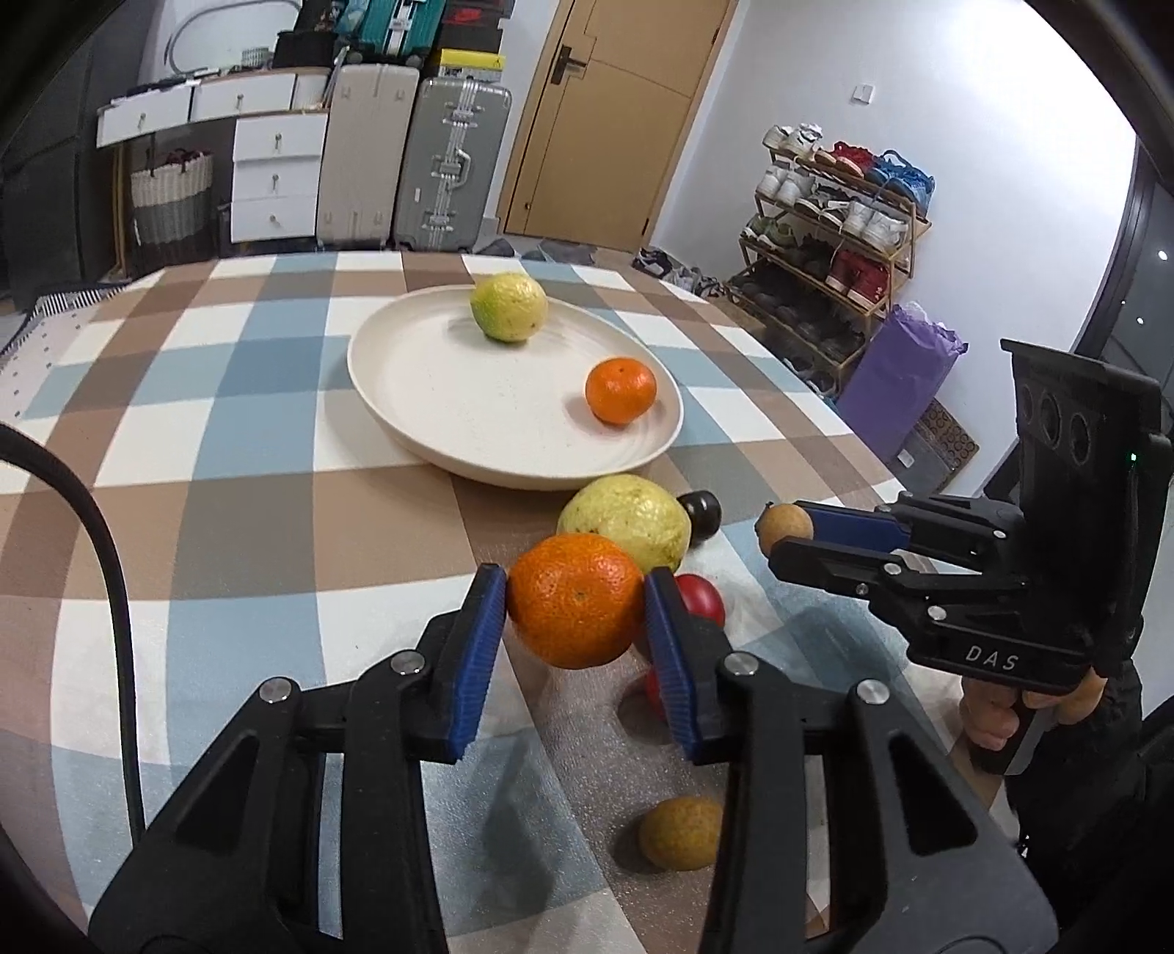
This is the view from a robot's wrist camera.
Scanning sideways across the image, starting from which edge, left or right, would the purple bag at pixel column 899, row 382 turn up later?
Left.
Would swinging the camera left bring the shoe rack at pixel column 830, row 243 closer to the middle of the image?
No.
If a spotlight crossed the photo starting at the right edge, would it light the purple bag at pixel column 899, row 382 before or after lighting the centre?
Before.
